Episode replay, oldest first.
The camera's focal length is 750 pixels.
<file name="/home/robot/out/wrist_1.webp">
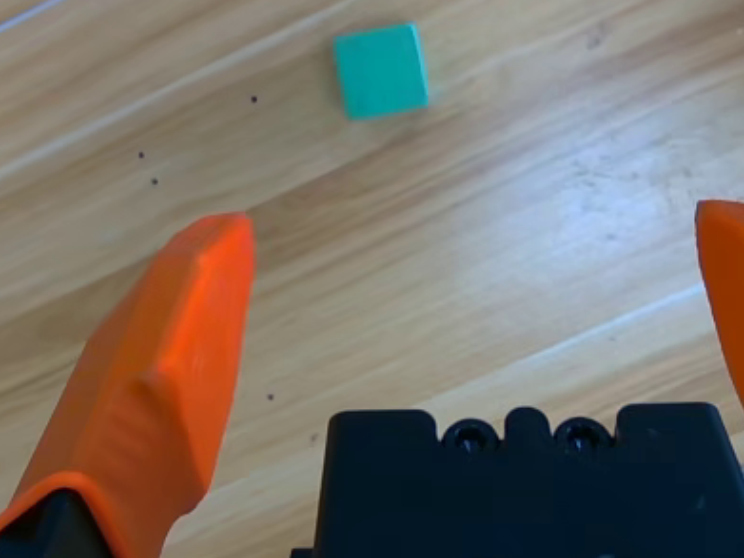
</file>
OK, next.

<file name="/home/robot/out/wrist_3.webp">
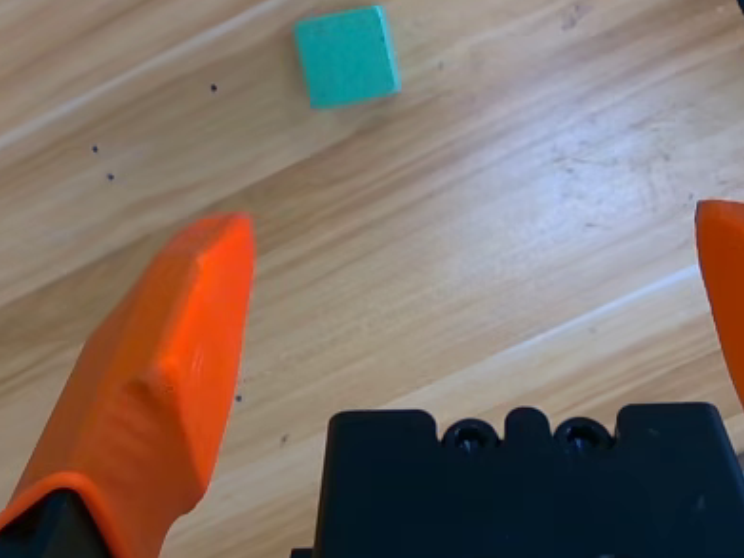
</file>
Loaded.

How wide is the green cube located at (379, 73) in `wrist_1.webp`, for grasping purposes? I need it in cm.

Width-wise, the green cube located at (379, 73) in `wrist_1.webp` comes in at 4.2 centimeters.

